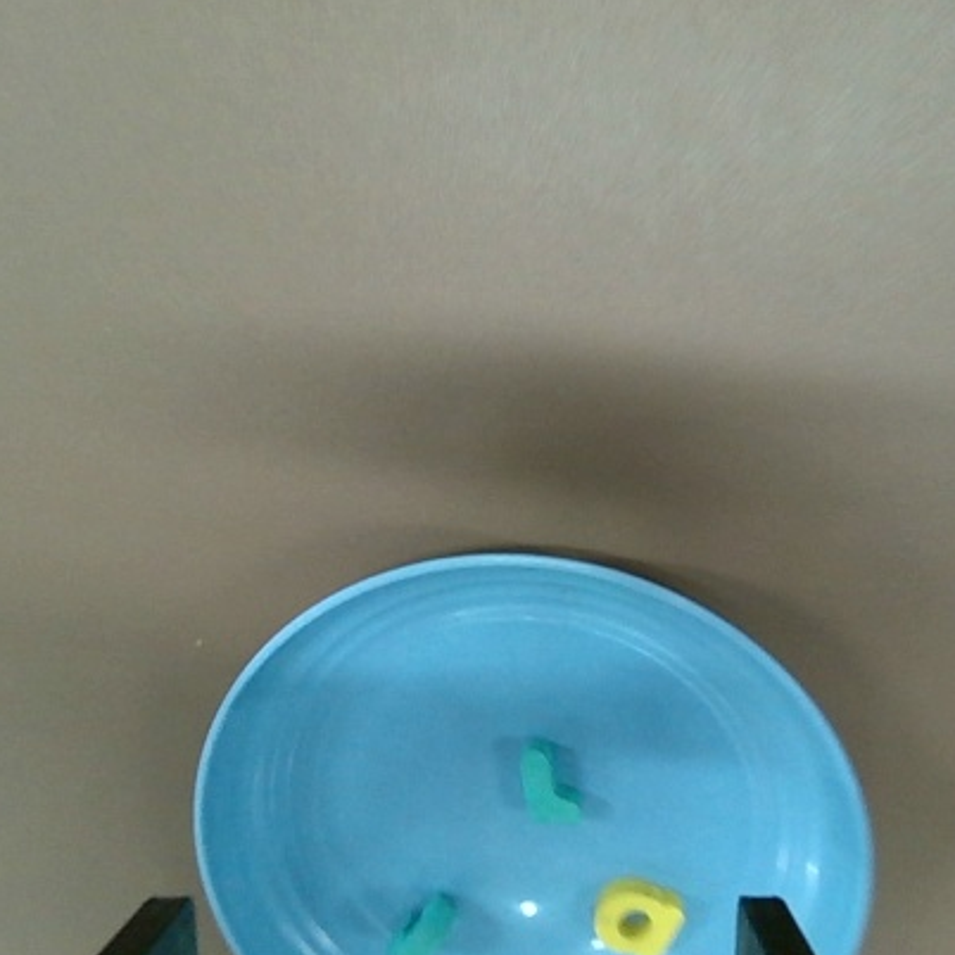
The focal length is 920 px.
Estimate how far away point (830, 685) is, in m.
0.27
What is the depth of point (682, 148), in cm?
22.2
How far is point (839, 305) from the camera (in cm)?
23.0
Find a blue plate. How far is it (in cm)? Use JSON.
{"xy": [359, 773], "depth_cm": 29.0}
